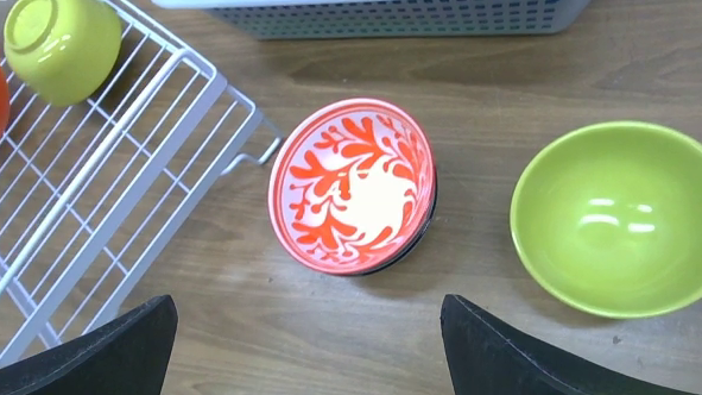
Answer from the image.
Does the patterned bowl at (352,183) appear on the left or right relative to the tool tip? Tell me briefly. From what I can see, right.
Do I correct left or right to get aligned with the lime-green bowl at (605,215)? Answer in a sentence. That's right.
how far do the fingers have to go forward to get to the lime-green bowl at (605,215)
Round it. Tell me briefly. 12 cm along the approach axis.
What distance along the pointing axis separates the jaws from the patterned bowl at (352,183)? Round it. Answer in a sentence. The patterned bowl at (352,183) is 17 cm ahead.
